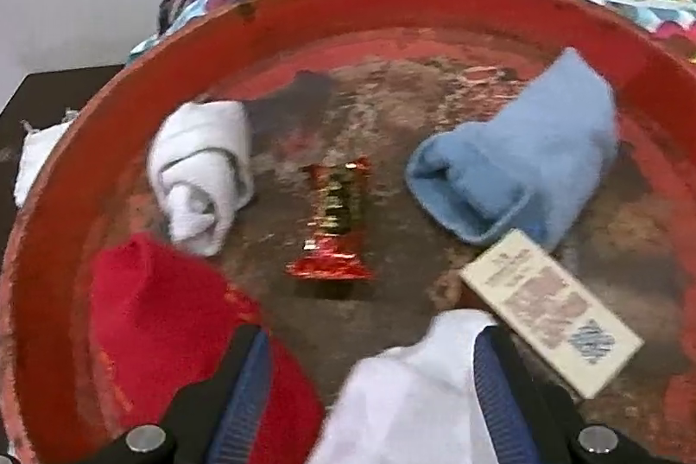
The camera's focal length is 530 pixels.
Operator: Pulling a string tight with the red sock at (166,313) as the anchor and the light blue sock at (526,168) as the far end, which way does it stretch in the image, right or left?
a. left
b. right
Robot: b
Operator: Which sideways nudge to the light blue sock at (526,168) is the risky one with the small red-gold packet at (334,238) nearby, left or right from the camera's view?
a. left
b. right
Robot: a
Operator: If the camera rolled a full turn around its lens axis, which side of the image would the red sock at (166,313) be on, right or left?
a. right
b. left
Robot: b
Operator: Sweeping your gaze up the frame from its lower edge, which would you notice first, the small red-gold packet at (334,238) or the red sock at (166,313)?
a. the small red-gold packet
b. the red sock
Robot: b
